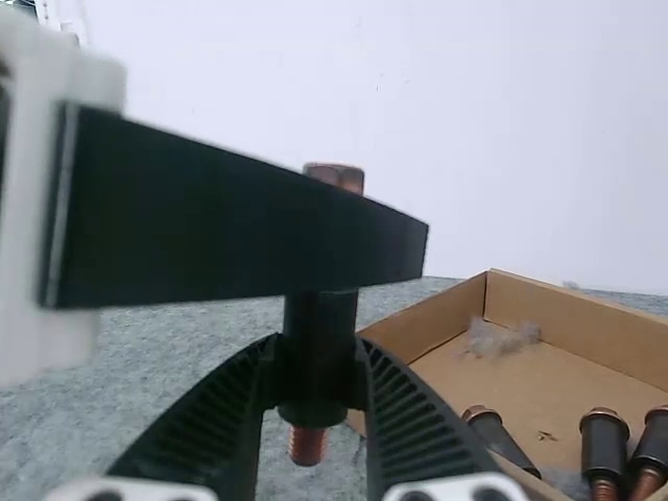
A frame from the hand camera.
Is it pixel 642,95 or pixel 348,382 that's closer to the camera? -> pixel 348,382
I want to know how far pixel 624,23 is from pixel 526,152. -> roughly 4.1 inches
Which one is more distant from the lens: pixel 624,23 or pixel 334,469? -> pixel 624,23
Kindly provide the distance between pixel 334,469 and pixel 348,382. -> roughly 4.5 inches
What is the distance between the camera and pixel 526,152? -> roughly 14.6 inches
